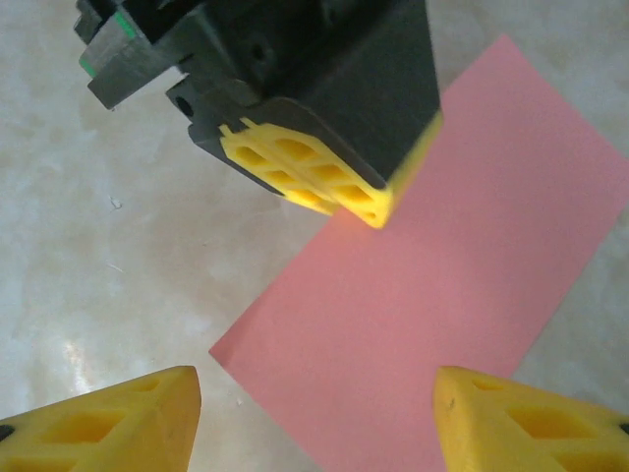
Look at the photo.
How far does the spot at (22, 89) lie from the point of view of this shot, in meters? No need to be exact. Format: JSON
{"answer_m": 0.20}

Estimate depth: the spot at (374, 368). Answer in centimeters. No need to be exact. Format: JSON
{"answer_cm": 15}

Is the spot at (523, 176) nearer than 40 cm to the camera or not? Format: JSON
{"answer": true}

